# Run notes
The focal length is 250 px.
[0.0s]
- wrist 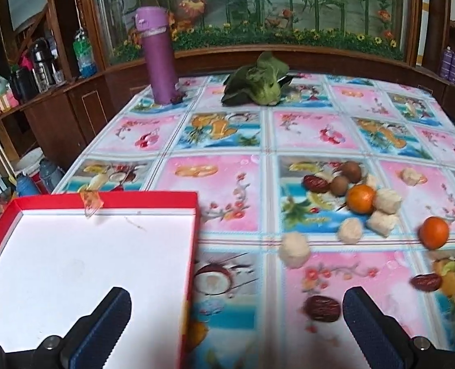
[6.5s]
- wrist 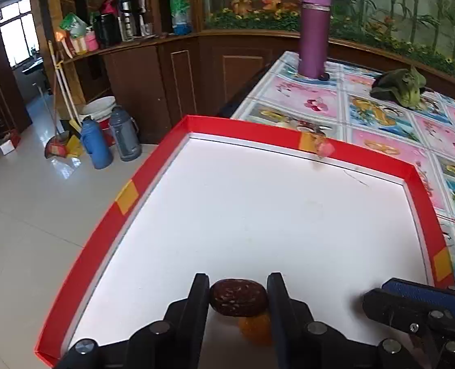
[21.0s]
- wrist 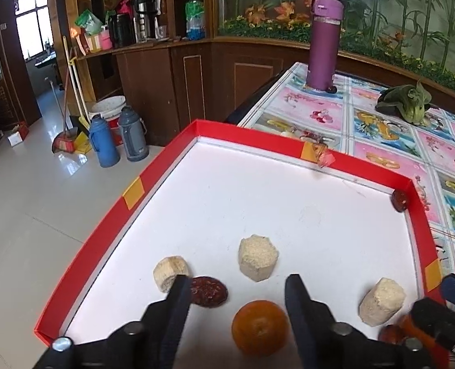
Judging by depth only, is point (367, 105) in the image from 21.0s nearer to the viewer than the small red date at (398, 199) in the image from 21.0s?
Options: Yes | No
No
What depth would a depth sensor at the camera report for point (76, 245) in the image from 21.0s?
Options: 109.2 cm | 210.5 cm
109.2 cm
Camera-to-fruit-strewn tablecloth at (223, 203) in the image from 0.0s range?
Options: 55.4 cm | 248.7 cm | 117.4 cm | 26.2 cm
26.2 cm
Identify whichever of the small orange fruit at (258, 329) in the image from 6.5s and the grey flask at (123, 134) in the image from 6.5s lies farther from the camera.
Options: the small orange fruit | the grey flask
the grey flask
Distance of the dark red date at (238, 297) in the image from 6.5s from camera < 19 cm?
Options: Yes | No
Yes
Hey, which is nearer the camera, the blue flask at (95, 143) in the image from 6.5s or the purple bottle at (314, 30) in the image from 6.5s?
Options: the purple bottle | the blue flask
the purple bottle
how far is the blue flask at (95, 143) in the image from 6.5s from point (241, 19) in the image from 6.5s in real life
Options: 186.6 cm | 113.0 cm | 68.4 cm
113.0 cm
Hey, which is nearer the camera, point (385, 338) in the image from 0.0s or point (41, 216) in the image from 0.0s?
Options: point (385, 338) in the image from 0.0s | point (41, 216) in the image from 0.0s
point (385, 338) in the image from 0.0s
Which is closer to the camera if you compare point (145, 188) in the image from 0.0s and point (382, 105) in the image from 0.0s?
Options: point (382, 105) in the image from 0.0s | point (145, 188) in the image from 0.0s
point (145, 188) in the image from 0.0s
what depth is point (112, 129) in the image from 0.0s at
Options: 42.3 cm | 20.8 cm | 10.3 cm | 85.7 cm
42.3 cm
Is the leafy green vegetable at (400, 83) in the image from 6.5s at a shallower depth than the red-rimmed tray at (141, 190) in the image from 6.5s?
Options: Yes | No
No
